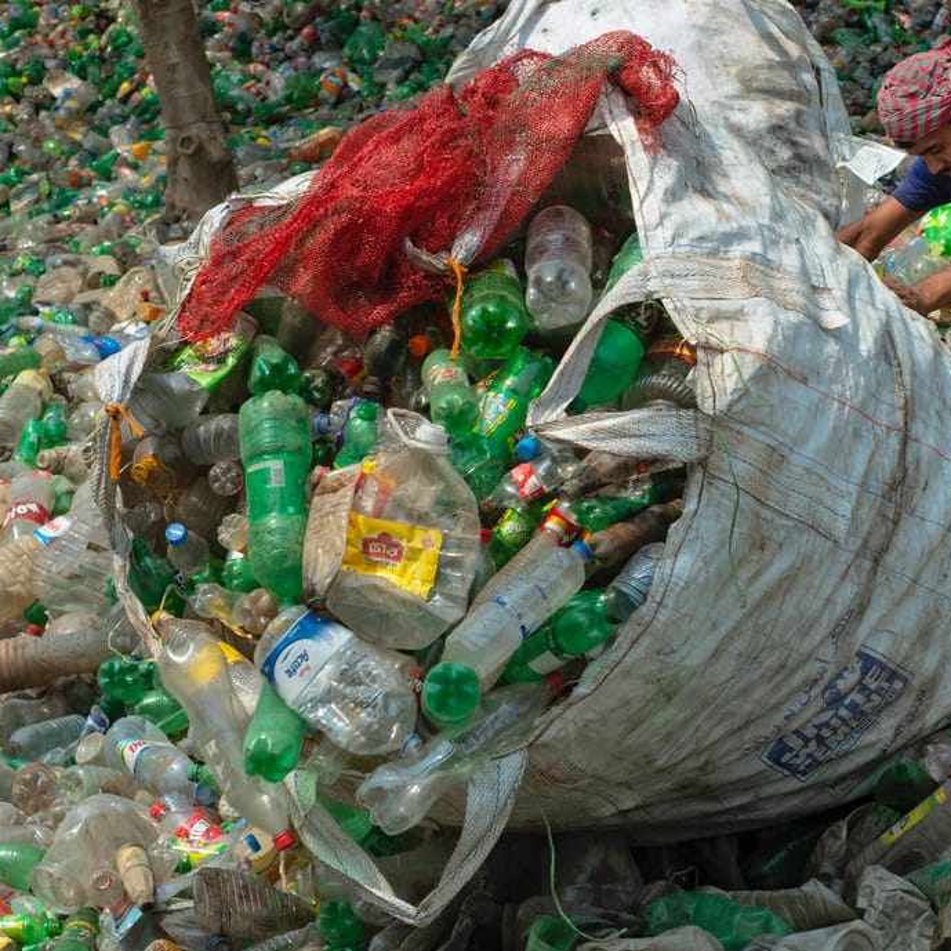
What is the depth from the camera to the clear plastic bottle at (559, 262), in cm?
313.7
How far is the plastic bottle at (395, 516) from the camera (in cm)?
288.5
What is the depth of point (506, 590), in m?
2.877
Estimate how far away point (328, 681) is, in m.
2.840
